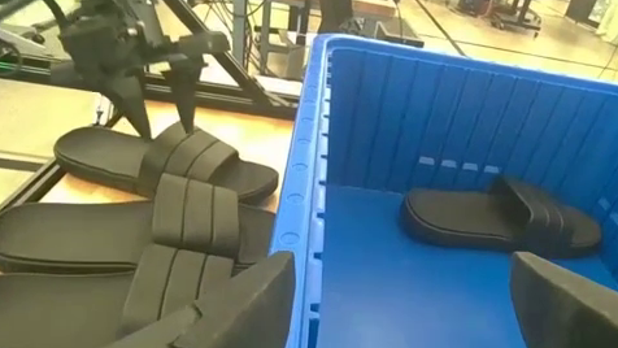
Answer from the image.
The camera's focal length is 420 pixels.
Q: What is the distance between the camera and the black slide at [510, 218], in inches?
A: 20.9 inches.
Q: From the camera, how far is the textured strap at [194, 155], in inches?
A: 19.4 inches.
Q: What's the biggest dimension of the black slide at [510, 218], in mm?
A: 260 millimeters.
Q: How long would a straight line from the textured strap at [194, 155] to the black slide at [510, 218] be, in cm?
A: 39.6 centimeters.
